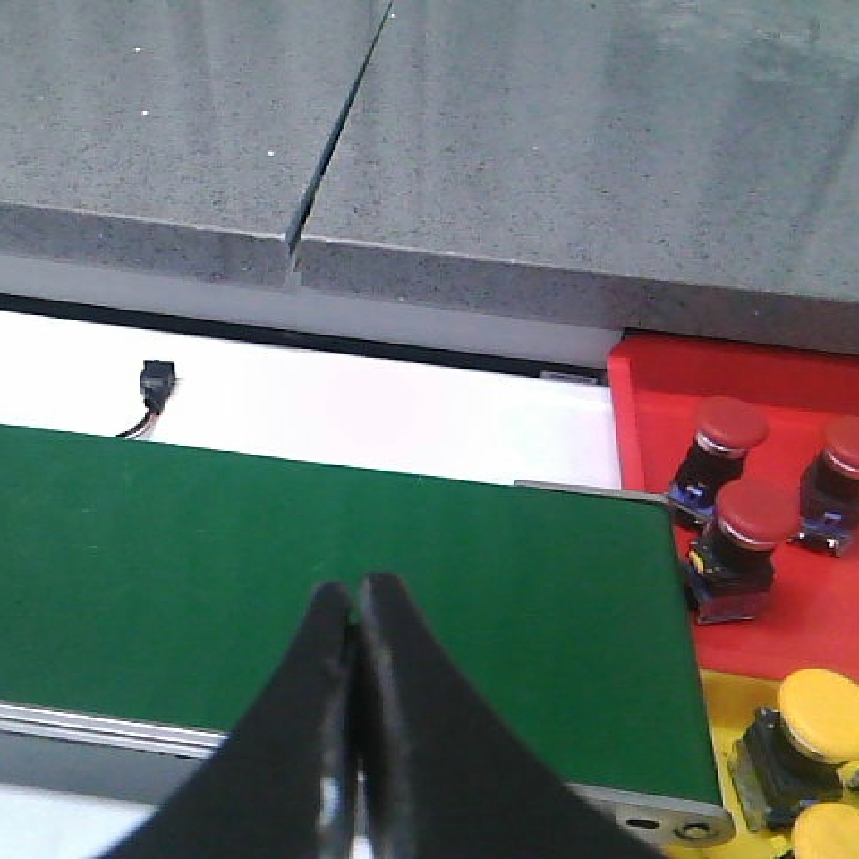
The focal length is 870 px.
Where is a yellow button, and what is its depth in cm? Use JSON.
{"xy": [833, 720], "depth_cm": 33.7}
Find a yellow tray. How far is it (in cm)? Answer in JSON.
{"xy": [734, 697], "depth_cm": 40.5}
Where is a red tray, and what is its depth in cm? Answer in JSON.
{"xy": [849, 612], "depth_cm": 46.1}
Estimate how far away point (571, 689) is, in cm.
35.5
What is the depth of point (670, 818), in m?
0.322
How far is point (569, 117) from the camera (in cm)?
69.4
